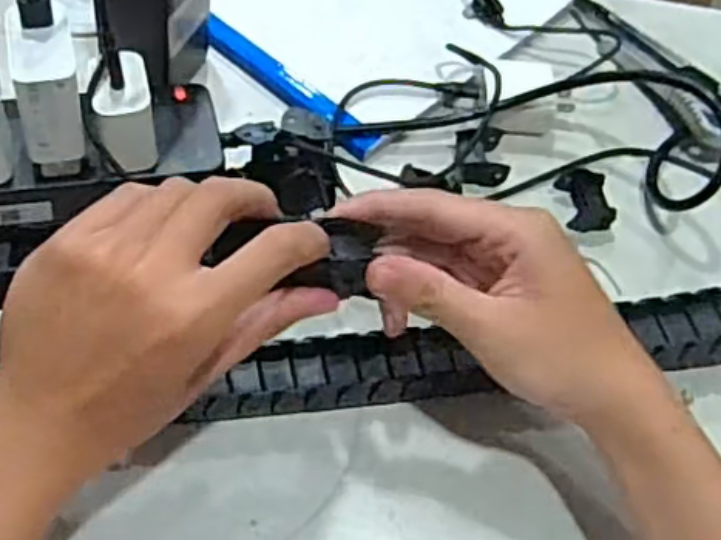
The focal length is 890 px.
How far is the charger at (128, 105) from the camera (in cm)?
43.7
